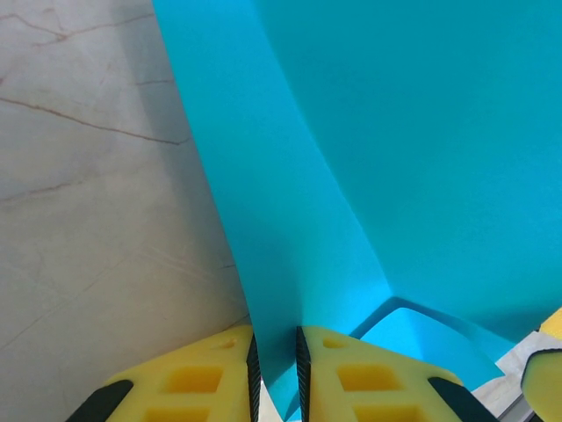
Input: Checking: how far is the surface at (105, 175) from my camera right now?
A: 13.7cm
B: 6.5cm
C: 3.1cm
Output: B
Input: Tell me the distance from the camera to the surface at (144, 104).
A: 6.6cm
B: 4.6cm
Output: A
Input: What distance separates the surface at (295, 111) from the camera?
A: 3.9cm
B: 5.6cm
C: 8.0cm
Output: C
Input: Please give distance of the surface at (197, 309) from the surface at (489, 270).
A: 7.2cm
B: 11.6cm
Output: A
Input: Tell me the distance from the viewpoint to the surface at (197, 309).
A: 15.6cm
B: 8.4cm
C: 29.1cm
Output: B
